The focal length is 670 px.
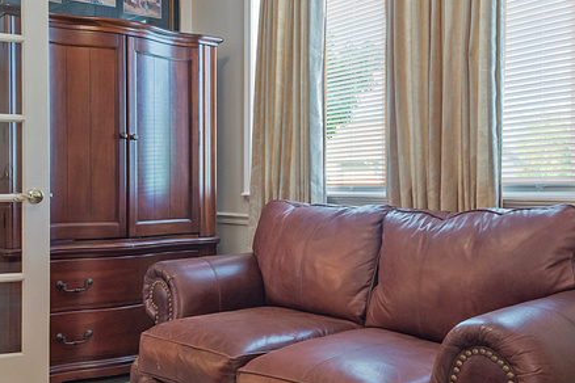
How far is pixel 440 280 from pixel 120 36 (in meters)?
2.13

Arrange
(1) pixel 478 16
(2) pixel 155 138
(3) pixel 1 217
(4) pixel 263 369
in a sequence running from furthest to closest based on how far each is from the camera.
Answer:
(2) pixel 155 138, (3) pixel 1 217, (1) pixel 478 16, (4) pixel 263 369

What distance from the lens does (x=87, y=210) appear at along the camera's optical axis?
3294 millimetres

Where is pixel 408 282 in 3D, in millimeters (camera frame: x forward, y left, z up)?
(2236, -398, -302)

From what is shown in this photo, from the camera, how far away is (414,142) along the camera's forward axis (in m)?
2.71

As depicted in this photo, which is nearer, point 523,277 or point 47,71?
point 523,277

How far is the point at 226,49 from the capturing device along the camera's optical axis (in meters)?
4.06

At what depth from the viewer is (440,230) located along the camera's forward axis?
2.25 metres

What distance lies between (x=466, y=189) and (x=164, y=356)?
1.24m

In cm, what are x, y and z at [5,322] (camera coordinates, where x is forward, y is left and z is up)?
(295, 126, -58)

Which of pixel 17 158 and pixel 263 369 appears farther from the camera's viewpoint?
pixel 17 158

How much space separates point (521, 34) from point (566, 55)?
200 mm

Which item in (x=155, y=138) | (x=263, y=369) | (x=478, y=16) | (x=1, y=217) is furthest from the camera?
(x=155, y=138)

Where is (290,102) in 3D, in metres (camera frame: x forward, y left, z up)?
(3.36, -0.01, 0.44)

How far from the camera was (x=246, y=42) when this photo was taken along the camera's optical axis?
3873 millimetres

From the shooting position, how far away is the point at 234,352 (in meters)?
2.04

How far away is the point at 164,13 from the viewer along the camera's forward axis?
4.31m

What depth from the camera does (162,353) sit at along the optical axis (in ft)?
7.48

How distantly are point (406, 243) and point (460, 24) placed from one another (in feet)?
2.81

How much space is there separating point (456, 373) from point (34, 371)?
2.16 m

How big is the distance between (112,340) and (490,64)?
2191 millimetres

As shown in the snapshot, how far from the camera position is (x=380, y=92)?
10.2 ft

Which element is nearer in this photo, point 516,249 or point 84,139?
point 516,249
